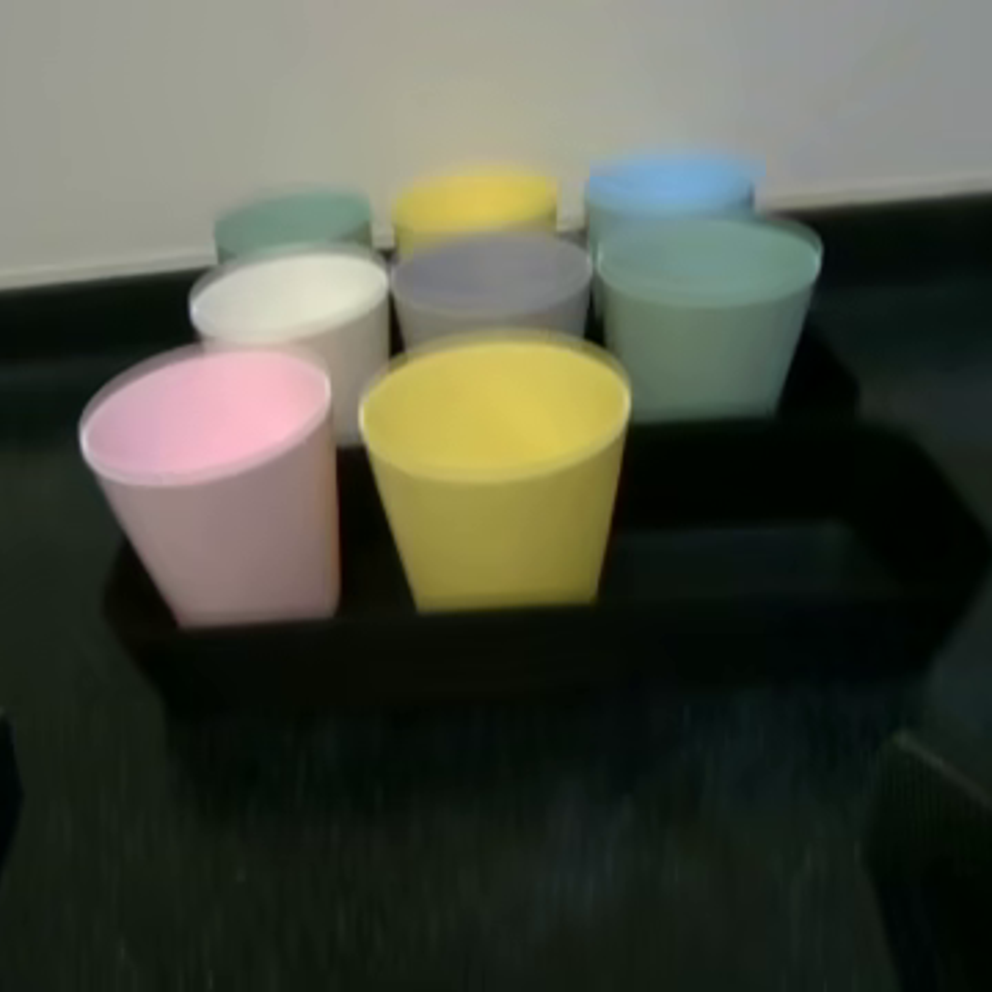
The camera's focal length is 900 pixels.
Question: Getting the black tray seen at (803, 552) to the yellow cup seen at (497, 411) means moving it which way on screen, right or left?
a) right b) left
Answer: b)

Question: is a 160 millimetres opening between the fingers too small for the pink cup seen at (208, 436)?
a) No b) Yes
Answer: a)

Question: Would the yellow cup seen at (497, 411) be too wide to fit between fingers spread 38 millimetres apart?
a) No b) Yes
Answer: b)

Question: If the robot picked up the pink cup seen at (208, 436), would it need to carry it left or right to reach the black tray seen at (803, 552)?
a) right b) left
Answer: a)

